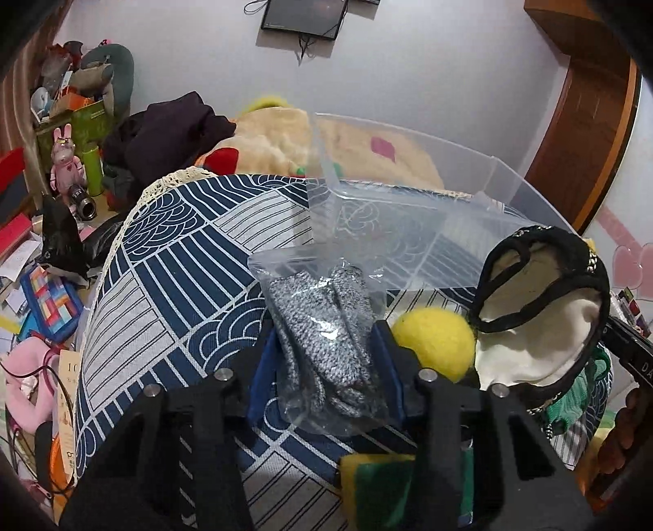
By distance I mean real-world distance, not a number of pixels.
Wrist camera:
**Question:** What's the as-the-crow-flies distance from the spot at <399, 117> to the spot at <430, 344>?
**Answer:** 163.3 cm

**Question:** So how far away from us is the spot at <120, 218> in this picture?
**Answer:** 41.4 cm

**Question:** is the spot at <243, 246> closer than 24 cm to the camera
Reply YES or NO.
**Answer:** YES

